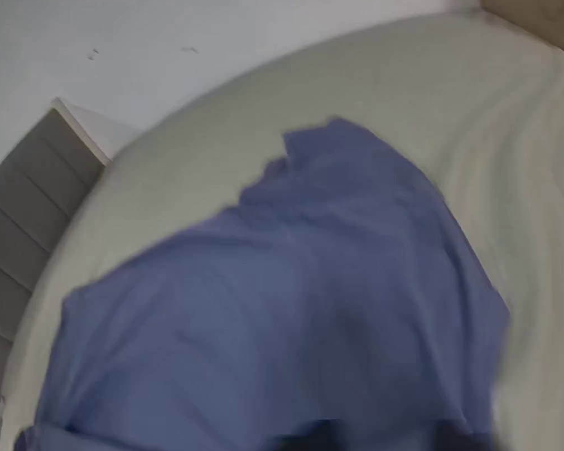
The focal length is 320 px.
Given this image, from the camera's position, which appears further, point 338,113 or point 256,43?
point 256,43

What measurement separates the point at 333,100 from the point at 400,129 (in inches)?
7.09

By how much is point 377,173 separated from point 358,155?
4.5 centimetres

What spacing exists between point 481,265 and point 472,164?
122 millimetres

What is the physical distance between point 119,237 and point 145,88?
0.768m

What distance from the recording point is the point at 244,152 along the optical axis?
517 mm

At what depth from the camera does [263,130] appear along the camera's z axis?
54.4cm

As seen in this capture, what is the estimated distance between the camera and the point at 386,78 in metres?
0.495

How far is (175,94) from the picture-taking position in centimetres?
110.8

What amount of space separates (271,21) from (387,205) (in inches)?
35.95

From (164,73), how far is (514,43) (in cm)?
105.3

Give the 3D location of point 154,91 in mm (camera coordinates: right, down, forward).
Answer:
(-495, -503, 1101)

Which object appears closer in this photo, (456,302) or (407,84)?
(456,302)

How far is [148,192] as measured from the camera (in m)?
0.639

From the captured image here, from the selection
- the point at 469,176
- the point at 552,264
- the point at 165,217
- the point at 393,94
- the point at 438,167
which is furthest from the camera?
the point at 165,217

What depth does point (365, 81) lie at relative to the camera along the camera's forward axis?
0.519 metres

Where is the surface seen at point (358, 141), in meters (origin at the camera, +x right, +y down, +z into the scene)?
(0.087, -0.104, 0.373)

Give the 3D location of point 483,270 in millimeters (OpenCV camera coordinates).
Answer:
(143, 29, 193)

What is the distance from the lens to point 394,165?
1.028ft

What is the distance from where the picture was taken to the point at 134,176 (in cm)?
79.1

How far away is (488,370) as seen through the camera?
14.9 cm

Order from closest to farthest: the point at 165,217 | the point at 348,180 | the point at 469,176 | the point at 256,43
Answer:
the point at 469,176
the point at 348,180
the point at 165,217
the point at 256,43

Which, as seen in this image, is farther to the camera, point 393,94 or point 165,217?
point 165,217
